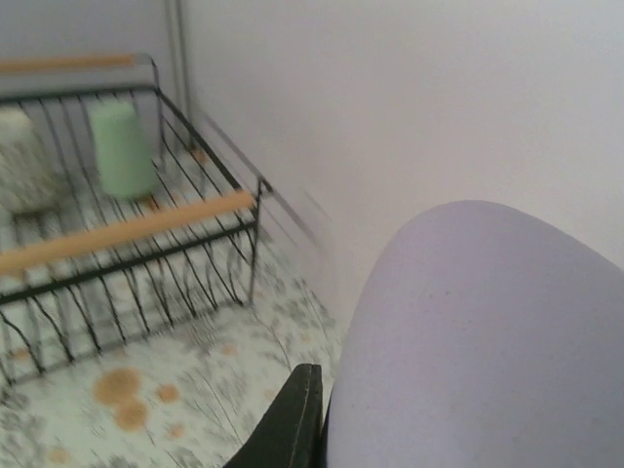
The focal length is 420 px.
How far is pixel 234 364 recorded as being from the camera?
49.0 cm

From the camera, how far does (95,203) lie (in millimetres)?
705

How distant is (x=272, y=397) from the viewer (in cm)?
46.1

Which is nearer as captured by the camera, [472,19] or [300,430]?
[300,430]

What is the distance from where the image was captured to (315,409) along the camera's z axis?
7.0 cm

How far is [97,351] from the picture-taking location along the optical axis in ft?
1.599

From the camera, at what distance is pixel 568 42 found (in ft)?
0.686

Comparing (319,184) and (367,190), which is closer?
(367,190)

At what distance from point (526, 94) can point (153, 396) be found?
0.444m

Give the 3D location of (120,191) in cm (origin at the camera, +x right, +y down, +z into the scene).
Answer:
(-30.1, -6.7, 67.6)

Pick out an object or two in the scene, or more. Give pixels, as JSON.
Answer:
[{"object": "lavender cup", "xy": [523, 341]}]

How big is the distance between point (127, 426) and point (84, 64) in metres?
0.538

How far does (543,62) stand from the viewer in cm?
22.4

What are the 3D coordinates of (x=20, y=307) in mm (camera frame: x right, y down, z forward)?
(-357, 91, 529)

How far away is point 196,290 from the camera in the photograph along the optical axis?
22.69 inches

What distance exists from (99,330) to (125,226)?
0.218 metres

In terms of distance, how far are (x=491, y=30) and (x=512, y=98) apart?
0.042 metres

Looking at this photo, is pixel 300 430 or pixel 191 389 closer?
pixel 300 430
